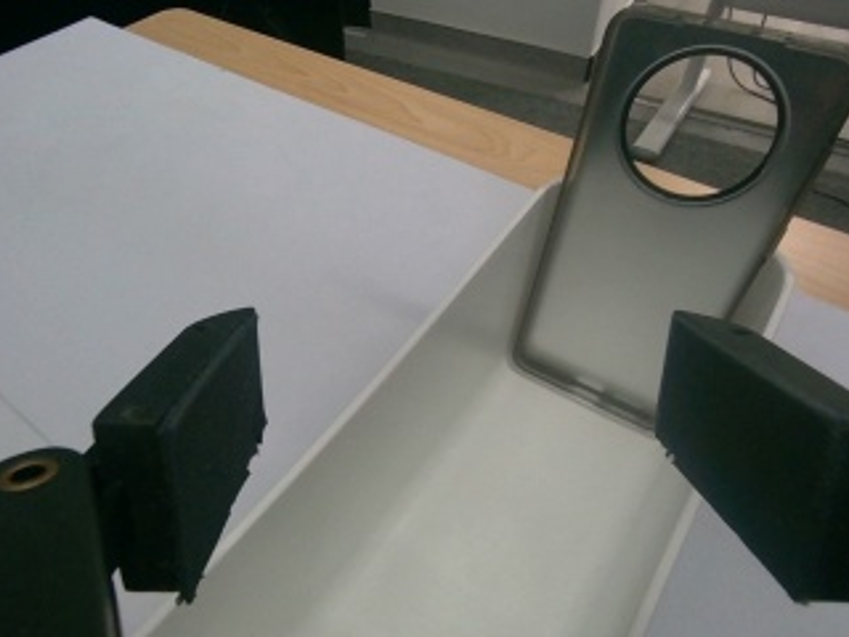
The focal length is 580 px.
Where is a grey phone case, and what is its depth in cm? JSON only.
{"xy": [653, 253], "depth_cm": 23.2}
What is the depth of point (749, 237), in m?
0.211
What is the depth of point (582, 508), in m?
0.246
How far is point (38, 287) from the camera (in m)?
0.343
